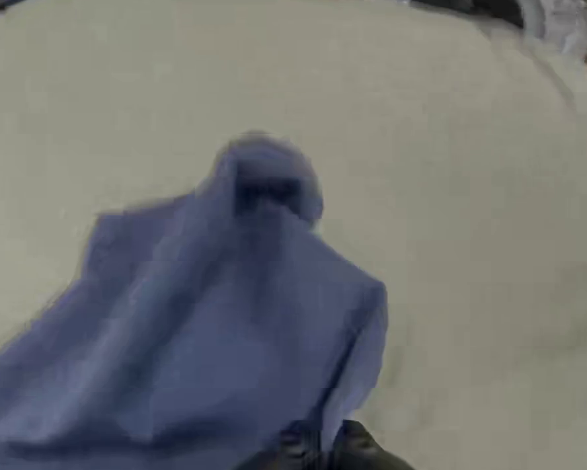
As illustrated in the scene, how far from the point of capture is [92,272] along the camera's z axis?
0.425ft

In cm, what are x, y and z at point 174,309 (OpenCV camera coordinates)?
(-4.0, 2.4, 12.0)

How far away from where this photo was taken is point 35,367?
10.5cm

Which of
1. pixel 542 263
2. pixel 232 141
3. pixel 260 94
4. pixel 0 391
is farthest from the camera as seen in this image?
pixel 260 94

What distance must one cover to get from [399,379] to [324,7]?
56.1 cm

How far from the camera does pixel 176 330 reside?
0.117 meters

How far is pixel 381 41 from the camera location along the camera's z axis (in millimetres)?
409

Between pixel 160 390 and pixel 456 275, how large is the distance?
149 millimetres

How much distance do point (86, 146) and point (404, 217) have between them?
0.221m

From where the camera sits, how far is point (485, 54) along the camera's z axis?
429 mm

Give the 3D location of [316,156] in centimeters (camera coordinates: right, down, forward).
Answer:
(1.5, -5.0, 23.7)

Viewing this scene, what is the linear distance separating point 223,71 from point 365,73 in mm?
132

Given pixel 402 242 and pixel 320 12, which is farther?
pixel 320 12

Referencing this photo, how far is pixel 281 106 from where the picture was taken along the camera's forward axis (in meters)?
0.279

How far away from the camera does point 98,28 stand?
44.2 cm

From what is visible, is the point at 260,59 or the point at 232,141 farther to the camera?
the point at 260,59

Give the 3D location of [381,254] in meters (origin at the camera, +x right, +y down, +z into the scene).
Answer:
(0.044, 0.010, 0.187)

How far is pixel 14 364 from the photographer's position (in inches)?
4.11

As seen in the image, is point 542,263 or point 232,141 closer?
point 542,263

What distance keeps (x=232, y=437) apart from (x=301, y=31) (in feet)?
1.446

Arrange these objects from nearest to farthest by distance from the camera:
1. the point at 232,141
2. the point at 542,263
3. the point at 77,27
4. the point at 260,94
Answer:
1. the point at 542,263
2. the point at 232,141
3. the point at 260,94
4. the point at 77,27

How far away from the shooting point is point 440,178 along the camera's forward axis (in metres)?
0.232

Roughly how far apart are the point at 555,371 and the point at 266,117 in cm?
24.4
